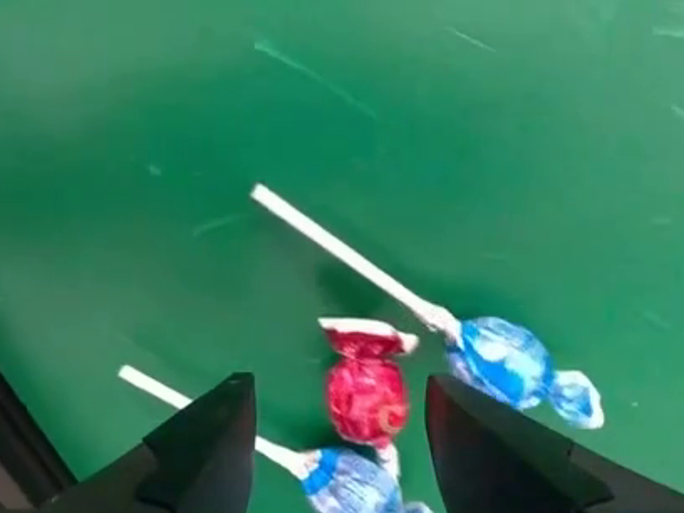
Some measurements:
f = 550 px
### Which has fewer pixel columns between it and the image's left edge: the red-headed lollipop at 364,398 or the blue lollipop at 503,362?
the red-headed lollipop

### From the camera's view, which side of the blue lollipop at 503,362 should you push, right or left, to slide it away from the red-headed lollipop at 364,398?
left

